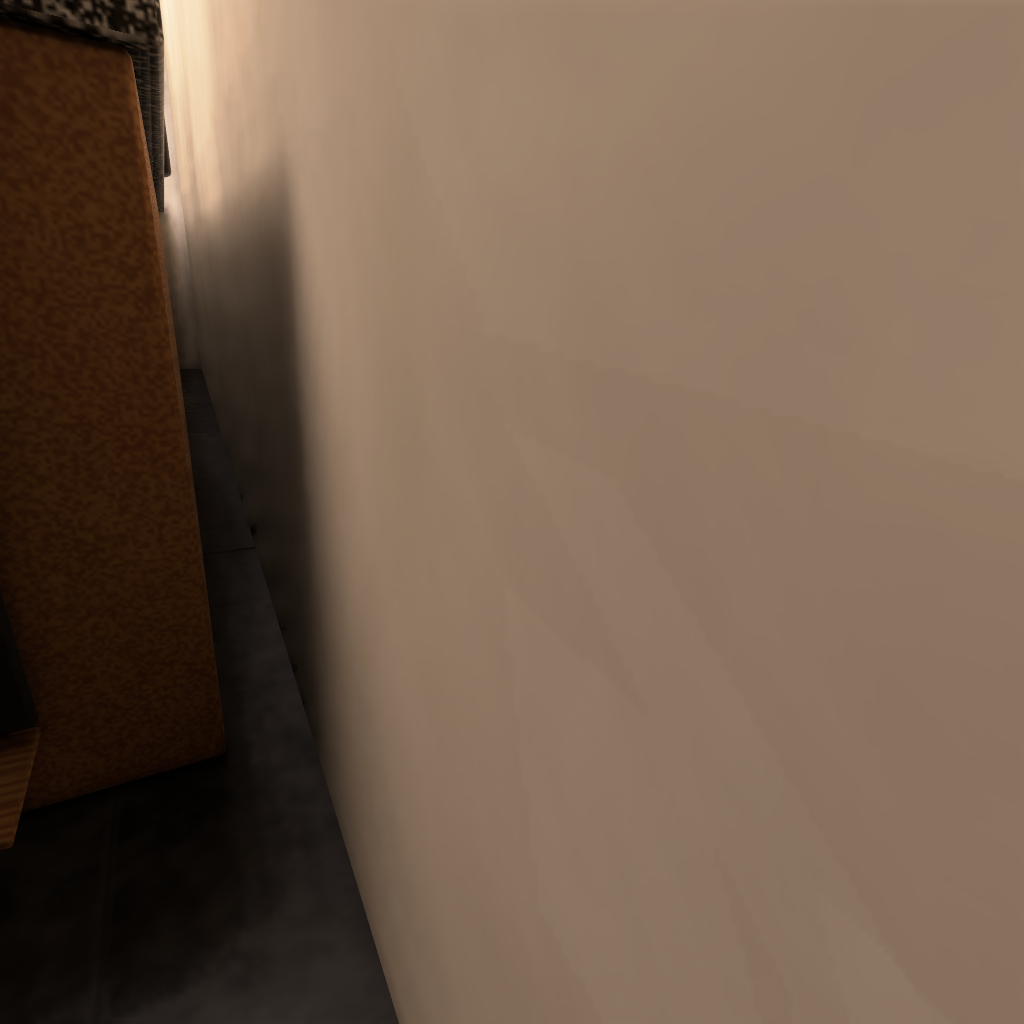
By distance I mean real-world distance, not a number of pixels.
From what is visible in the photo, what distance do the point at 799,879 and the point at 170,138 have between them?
14.468ft

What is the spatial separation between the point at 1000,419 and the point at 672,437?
78 millimetres

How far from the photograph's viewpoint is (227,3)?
839 mm

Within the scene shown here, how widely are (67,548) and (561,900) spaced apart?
728 millimetres

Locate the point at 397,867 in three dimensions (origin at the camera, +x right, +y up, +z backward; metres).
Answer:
(-0.108, -0.335, -0.532)

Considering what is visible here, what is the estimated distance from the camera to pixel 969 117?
9.7cm

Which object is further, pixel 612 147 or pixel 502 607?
pixel 502 607

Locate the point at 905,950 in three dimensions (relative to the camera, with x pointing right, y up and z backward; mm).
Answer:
(86, -96, -124)

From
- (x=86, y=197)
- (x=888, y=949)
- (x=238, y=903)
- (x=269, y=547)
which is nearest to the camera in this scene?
(x=888, y=949)

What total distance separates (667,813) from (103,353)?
0.74 m

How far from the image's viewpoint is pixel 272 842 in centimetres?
78.5

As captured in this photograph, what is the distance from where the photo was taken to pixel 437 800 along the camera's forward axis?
0.40 m

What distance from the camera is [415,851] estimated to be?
469 millimetres

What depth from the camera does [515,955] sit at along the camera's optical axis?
312mm

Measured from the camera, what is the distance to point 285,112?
1.890 ft

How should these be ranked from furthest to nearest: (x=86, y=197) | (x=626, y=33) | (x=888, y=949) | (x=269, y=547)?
(x=269, y=547) > (x=86, y=197) > (x=626, y=33) > (x=888, y=949)

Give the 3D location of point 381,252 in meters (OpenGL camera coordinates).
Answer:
(-0.086, 0.170, -0.370)

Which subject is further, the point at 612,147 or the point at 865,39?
the point at 612,147

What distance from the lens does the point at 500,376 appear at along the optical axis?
251 millimetres

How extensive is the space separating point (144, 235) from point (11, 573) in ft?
1.40

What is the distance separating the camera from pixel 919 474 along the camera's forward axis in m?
0.11

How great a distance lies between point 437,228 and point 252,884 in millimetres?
823
